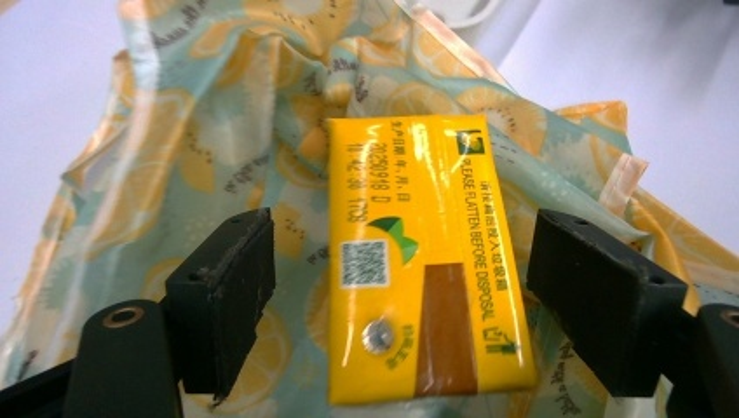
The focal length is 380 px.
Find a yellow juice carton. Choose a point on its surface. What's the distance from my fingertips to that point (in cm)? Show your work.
Where the fingertips would meet: pixel (401, 234), depth ≈ 11.4 cm
Yellow juice carton: pixel (429, 331), depth ≈ 7.4 cm
Forward = object depth − fingertip depth = 7.4 − 11.4 = -4.0 cm
Right of the fingertips ≈ 0.2 cm
Down from the fingertips ≈ 1.6 cm
Total distance = √(forward² + right² + down²) = √((-4.0)² + 0.2² + 1.6²) = 4.3 cm
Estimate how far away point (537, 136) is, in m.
0.135
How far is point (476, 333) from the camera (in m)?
0.074
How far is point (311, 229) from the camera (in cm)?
18.9
